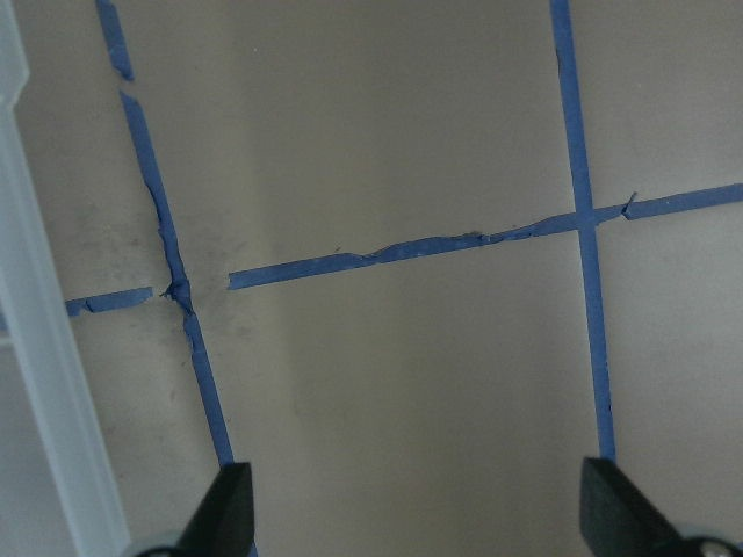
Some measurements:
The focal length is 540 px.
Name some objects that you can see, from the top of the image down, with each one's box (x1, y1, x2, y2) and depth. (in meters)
blue tape strip: [96, 0, 134, 81], 0.289 m
blue tape strip: [550, 0, 615, 460], 0.294 m
blue tape strip: [121, 92, 233, 465], 0.317 m
blue tape strip: [622, 183, 743, 220], 0.307 m
blue tape strip: [593, 204, 627, 225], 0.309 m
blue tape strip: [229, 214, 576, 290], 0.314 m
blue tape strip: [65, 287, 153, 317], 0.318 m

